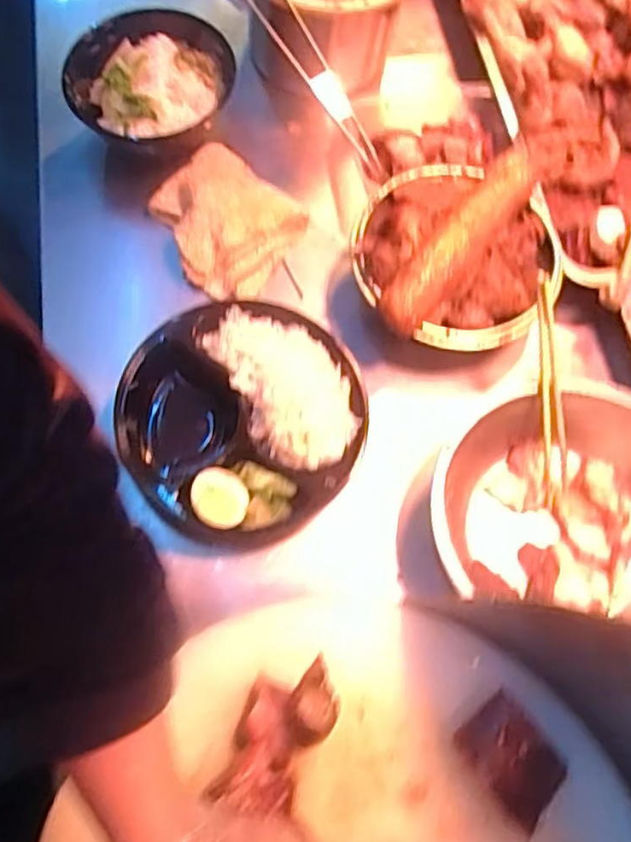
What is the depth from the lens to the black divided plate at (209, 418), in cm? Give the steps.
Opposite edges: (112, 425), (368, 425)
Real span across the view ≈ 22.2 cm
Span in pixels = 368 - 112 = 256 px
Focal length ≈ 680 px
Distance from the camera = focal length × real span / span in pixels = 680 × 22.2 / 256 = 59.0 cm
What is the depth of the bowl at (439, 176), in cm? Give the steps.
Opposite edges: (350, 264), (563, 264)
Real span across the view ≈ 19.0 cm
Span in pixels = 563 - 350 = 213 px
Distance from the camera = focal length × real span / span in pixels = 680 × 19.0 / 213 = 60.7 cm
